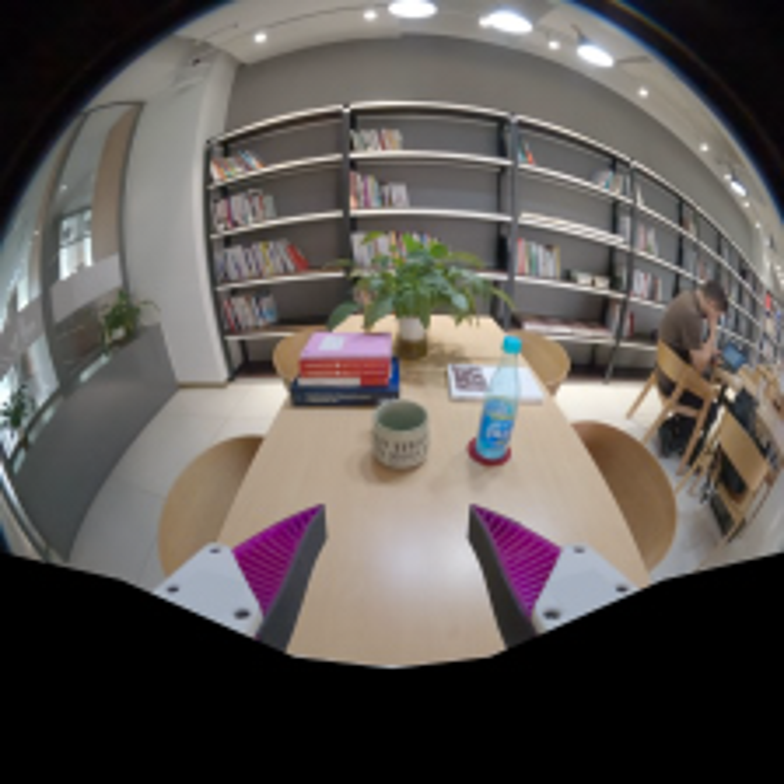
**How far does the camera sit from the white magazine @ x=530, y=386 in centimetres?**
74.2cm

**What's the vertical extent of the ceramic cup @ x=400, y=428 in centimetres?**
9.1cm

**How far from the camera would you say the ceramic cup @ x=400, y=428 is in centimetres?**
58.2cm

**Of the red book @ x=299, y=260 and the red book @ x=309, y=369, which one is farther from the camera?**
the red book @ x=299, y=260

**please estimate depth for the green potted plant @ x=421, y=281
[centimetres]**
74.0cm

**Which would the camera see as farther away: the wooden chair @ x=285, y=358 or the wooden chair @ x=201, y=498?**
the wooden chair @ x=285, y=358

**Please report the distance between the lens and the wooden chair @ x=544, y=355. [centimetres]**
111.0cm

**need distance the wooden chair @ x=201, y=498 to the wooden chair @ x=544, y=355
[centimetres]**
122.8cm

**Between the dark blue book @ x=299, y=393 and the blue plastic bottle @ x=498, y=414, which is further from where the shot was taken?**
the dark blue book

